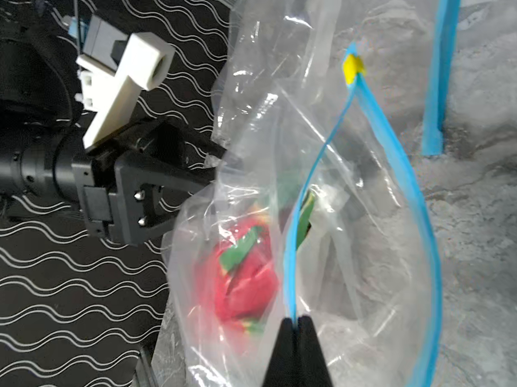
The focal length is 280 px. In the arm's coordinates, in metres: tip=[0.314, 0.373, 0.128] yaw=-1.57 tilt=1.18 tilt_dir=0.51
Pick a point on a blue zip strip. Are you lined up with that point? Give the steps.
Blue zip strip: pixel (448, 38)
Going straight down, the gripper lands at: (453, 335)
Offset right in the image: about 0.044 m
Offset up in the image: about 0.187 m
Image right, in the arm's axes = (cos(yaw), sin(yaw)) = (cos(-1.57), sin(-1.57)) = (0.001, -1.000)
Image up, in the arm's axes = (-sin(yaw), cos(yaw)) = (1.000, 0.001)
Move = offset right * image right + offset up * image up = 0.044 * (0.001, -1.000) + 0.187 * (1.000, 0.001) = (0.187, -0.044) m
Goal = tip + move = (0.314, 0.373) + (0.187, -0.044) = (0.501, 0.329) m
Length of the move = sqrt(0.187^2 + (-0.044)^2) = 0.192 m
Lined up (within 0.02 m)? 0.192 >= 0.02, so no
